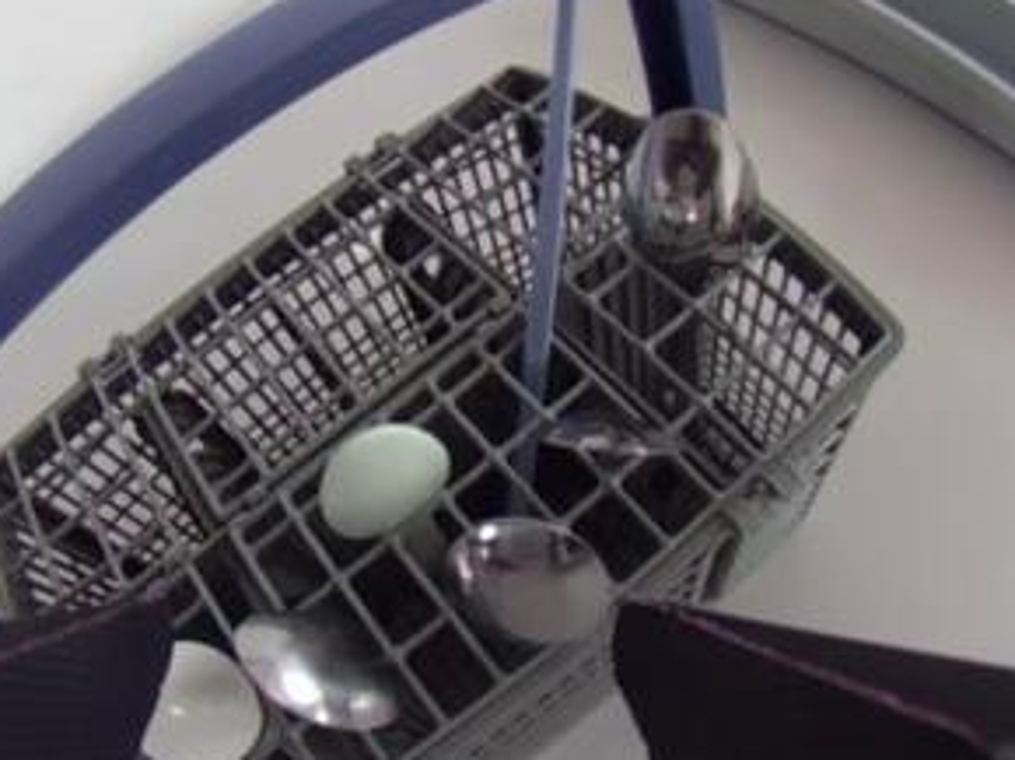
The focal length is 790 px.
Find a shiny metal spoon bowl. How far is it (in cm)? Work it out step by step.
Pixel: (533, 583)
Endpoints: (500, 624), (562, 531)
Span in the image = √((562 − 500)² + (624 − 531)²) = 112 px
True span ≈ 2.0 cm
Depth = focal length × true span ÷ span in the image = 790 × 2.0 ÷ 112 = 14.1 cm
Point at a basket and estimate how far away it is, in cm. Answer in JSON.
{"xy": [330, 285], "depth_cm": 21.7}
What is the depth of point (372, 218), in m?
0.222
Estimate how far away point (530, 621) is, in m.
0.138
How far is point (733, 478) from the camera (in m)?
0.157
